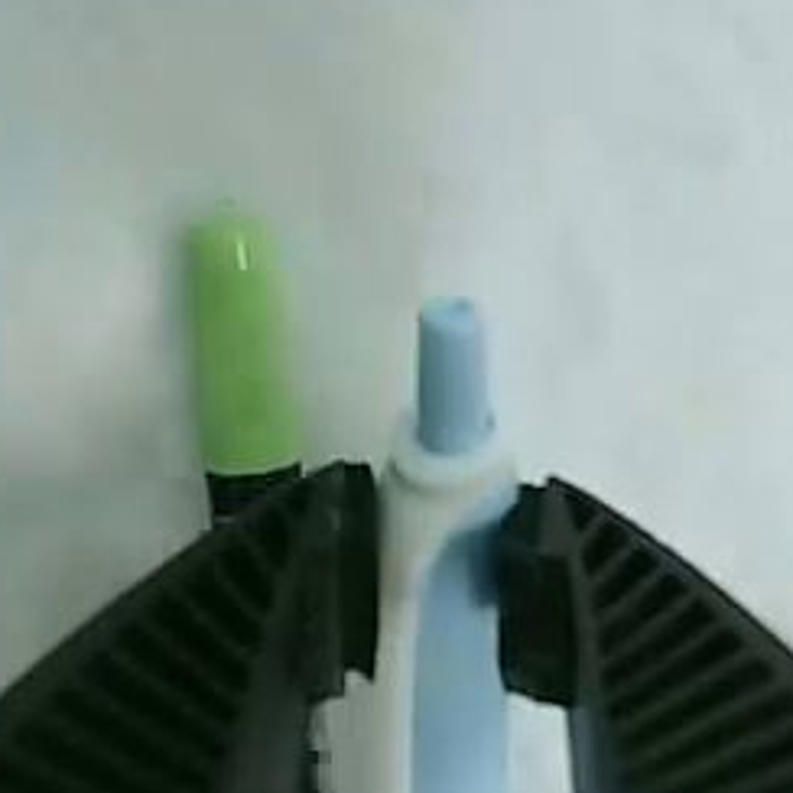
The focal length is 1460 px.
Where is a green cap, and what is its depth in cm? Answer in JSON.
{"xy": [248, 404], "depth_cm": 16.7}
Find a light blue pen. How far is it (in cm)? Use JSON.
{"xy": [450, 485], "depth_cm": 13.3}
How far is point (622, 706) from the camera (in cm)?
10.5
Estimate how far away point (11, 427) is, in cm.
17.5
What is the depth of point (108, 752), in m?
0.10
